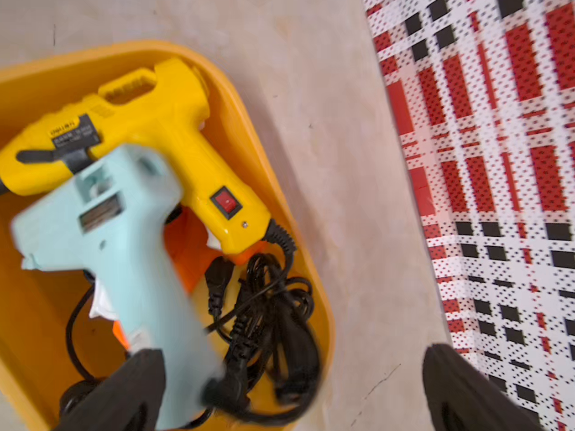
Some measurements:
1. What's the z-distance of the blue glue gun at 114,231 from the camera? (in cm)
approximately 14.3 cm
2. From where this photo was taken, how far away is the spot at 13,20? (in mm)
approximately 191 mm
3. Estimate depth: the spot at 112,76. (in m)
approximately 0.182 m
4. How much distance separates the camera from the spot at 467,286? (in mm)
approximately 424 mm
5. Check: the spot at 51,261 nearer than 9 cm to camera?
no
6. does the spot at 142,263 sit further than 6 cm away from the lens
yes
